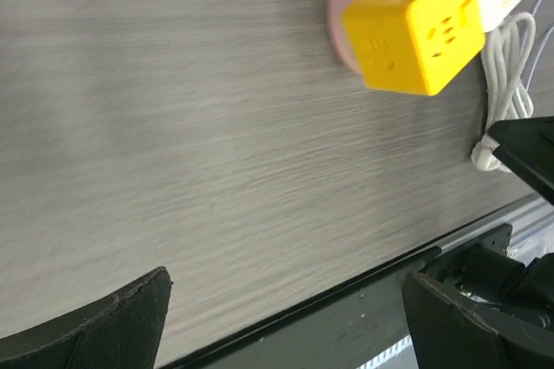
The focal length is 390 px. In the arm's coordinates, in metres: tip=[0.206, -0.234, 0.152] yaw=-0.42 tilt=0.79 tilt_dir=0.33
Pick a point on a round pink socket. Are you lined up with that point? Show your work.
Round pink socket: at (334, 23)
Going straight down, the gripper lands at: (164, 192)
Gap right in the image: about 0.134 m
Gap up in the image: about 0.106 m
Image right, in the arm's axes = (cos(yaw), sin(yaw)) = (cos(-0.42), sin(-0.42)) = (0.913, -0.408)
Image up, in the arm's axes = (-sin(yaw), cos(yaw)) = (0.408, 0.913)
Move = gap right * image right + gap up * image up = 0.134 * (0.913, -0.408) + 0.106 * (0.408, 0.913) = (0.166, 0.042) m
Goal = tip + move = (0.206, -0.234) + (0.166, 0.042) = (0.372, -0.192) m
Length of the move = sqrt(0.166^2 + 0.042^2) = 0.171 m
Lined up (within 0.02 m)? 0.171 >= 0.02, so no
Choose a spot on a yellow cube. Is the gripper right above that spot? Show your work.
Yellow cube: at (414, 34)
Going straight down, the gripper lands at: (164, 192)
Gap right in the image: about 0.121 m
Gap up in the image: about 0.092 m
Image right, in the arm's axes = (cos(yaw), sin(yaw)) = (cos(-0.42), sin(-0.42)) = (0.913, -0.408)
Image up, in the arm's axes = (-sin(yaw), cos(yaw)) = (0.408, 0.913)
Move = gap right * image right + gap up * image up = 0.121 * (0.913, -0.408) + 0.092 * (0.408, 0.913) = (0.148, 0.035) m
Goal = tip + move = (0.206, -0.234) + (0.148, 0.035) = (0.354, -0.199) m
Length of the move = sqrt(0.148^2 + 0.035^2) = 0.152 m
Lined up (within 0.02 m)? 0.152 >= 0.02, so no
